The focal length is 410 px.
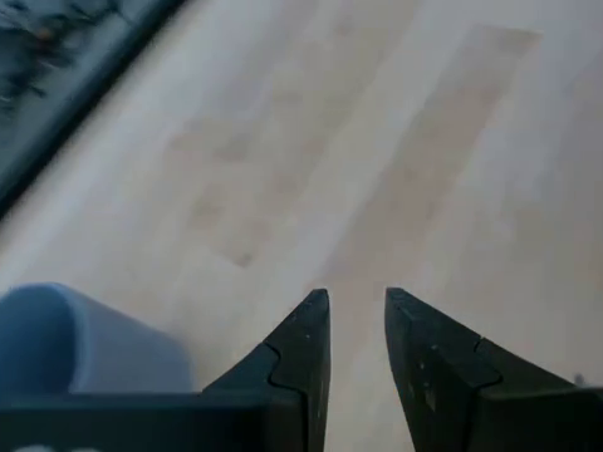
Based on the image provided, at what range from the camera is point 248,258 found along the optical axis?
284 millimetres

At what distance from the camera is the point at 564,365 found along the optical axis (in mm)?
196

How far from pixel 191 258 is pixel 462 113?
21.8 centimetres

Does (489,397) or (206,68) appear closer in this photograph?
(489,397)

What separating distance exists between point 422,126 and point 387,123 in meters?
0.025

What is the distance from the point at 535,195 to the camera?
237 millimetres

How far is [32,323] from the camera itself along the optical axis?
0.715 ft

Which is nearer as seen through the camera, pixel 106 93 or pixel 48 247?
pixel 48 247

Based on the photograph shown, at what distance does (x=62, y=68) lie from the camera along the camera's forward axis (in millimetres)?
2227

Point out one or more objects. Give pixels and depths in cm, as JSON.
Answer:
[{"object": "blue cup", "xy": [50, 358], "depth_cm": 23.7}]

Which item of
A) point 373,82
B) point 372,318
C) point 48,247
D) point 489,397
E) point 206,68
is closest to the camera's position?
point 489,397

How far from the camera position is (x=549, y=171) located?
240 millimetres

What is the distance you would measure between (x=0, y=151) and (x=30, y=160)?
2139 millimetres

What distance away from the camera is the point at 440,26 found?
0.318 m

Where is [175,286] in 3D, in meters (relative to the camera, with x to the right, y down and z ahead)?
(-0.090, 0.044, 0.294)

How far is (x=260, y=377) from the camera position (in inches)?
2.42

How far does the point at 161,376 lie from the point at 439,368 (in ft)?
0.663

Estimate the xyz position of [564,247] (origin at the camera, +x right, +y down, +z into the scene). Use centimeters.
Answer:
(14.6, 1.2, 21.9)
